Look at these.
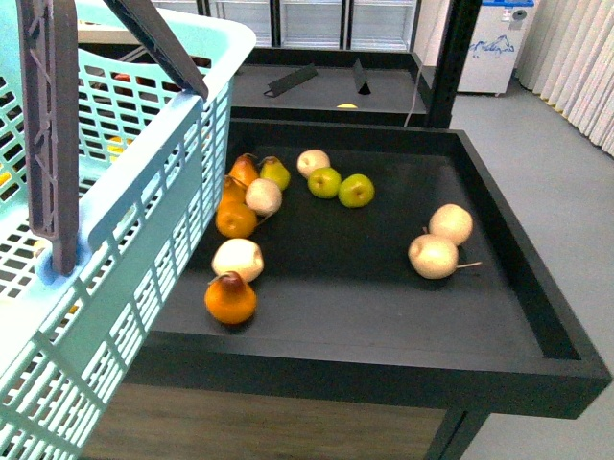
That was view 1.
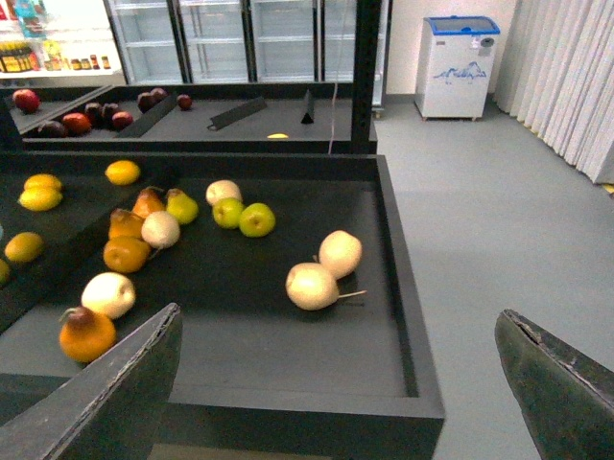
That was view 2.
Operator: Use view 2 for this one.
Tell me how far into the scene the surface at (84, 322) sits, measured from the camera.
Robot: About 548 millimetres
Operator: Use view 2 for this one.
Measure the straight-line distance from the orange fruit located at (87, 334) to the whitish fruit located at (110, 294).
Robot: About 97 millimetres
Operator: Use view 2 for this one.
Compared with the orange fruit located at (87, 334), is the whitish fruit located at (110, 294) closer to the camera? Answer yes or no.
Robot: No
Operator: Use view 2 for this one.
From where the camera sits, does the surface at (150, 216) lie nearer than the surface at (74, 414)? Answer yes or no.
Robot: No
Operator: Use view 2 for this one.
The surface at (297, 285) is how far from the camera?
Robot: About 630 millimetres
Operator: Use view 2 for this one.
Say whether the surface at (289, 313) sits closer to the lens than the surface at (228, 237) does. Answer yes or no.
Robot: Yes
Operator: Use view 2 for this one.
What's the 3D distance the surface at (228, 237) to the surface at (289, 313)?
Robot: About 290 millimetres
